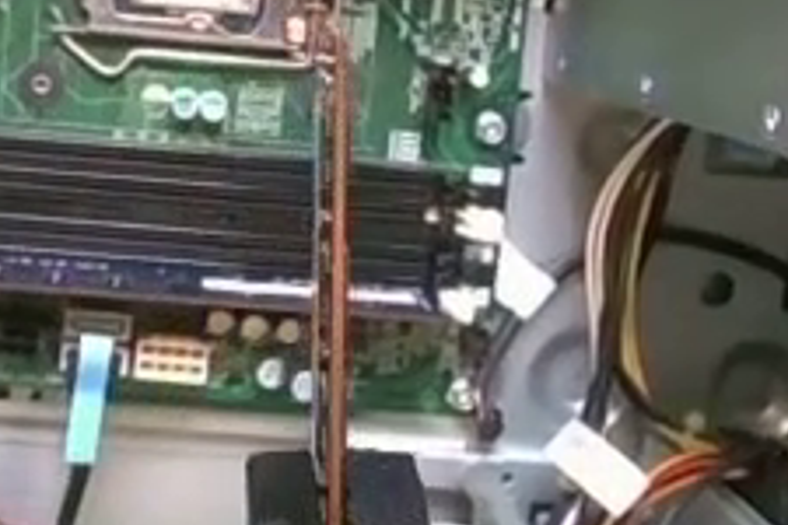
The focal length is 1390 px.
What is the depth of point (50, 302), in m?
0.363
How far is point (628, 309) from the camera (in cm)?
37.6
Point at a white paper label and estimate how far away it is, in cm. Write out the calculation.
Pixel: (576, 449)
Opposite edges: (561, 429), (635, 503)
Size in the image = √((635 − 561)² + (503 − 429)²) = 105 px
Real size ≈ 2.5 cm
Depth = focal length × real size / size in the image = 1390 × 2.5 / 105 = 33.1 cm
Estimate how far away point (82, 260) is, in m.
0.351
